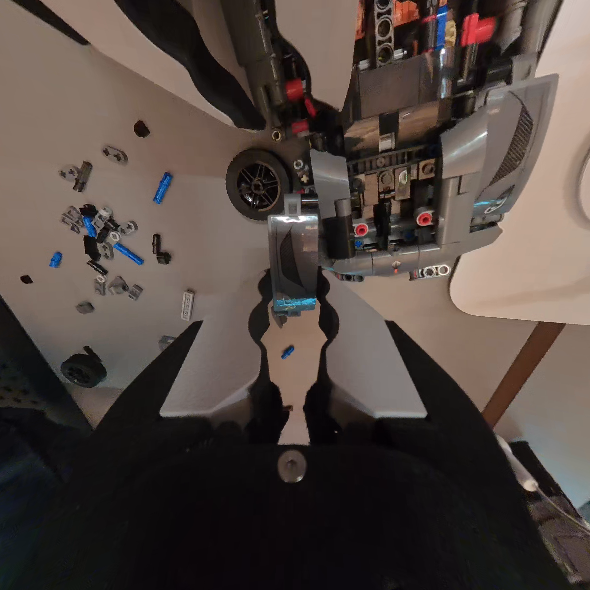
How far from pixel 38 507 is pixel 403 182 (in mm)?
379

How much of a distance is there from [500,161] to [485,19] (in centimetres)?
5.4

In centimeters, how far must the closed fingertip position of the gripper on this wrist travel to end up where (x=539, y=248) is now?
16.4

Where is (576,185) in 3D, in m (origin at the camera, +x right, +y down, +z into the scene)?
(0.165, -0.064, 0.145)

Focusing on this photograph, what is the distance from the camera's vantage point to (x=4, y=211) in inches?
8.02

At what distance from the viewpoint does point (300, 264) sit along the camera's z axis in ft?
0.405

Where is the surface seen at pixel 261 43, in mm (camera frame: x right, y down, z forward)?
(-14, -102, 101)

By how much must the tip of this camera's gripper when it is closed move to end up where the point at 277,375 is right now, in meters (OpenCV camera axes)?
(-0.019, 0.101, 0.113)

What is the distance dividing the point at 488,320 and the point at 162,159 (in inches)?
10.82

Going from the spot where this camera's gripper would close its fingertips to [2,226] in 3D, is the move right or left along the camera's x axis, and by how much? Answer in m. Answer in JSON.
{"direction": "left", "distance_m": 0.250}

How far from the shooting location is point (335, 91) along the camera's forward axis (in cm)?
8.8

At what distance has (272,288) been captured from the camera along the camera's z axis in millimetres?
131

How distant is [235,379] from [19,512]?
0.297 meters

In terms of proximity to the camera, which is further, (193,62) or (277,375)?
(277,375)

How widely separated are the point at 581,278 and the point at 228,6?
258 millimetres

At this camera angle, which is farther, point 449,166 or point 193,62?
point 449,166

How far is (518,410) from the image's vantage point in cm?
24.8

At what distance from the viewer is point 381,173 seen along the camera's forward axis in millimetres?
126

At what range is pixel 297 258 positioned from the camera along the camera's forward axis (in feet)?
0.399

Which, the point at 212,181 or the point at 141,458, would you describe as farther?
the point at 212,181

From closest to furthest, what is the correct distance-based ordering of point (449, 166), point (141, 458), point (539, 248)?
point (141, 458)
point (449, 166)
point (539, 248)

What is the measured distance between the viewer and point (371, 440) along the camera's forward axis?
0.207ft

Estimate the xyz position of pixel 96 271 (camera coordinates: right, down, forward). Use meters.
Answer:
(-0.179, -0.021, 0.224)

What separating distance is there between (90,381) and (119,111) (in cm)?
28.2

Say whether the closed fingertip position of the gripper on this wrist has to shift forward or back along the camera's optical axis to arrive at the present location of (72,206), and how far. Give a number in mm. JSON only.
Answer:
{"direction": "forward", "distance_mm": 42}

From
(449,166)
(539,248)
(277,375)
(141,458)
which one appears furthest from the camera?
(277,375)

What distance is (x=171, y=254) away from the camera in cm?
20.6
